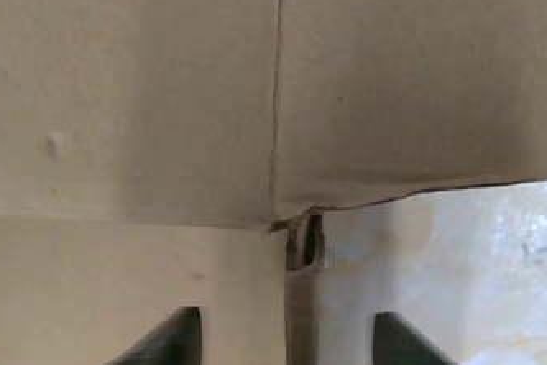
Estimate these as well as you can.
To line the gripper up with the cardboard at (455,56), it needs to move 3 cm to the right.
